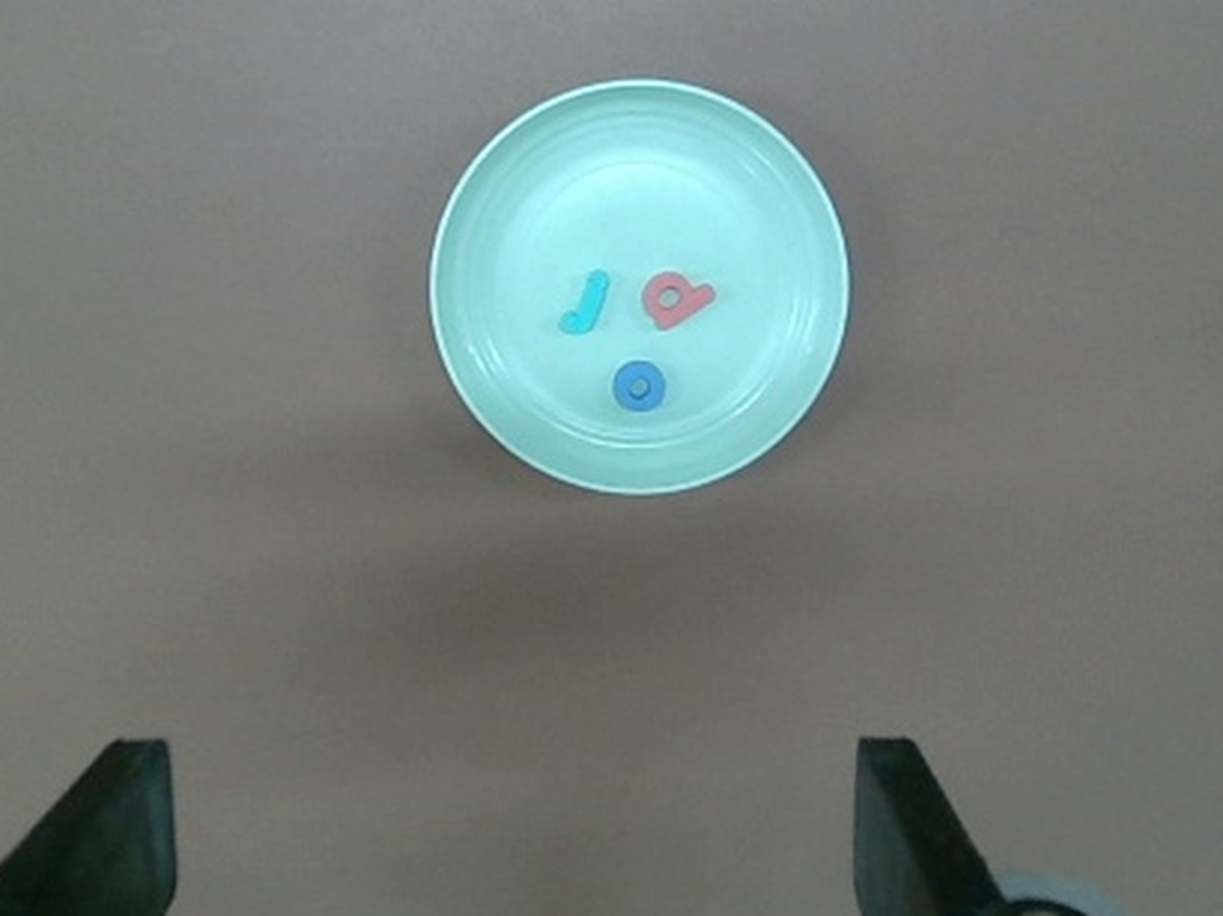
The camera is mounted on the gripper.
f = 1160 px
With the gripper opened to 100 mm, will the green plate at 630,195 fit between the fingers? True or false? false
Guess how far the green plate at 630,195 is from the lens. It's 22.0 in away.
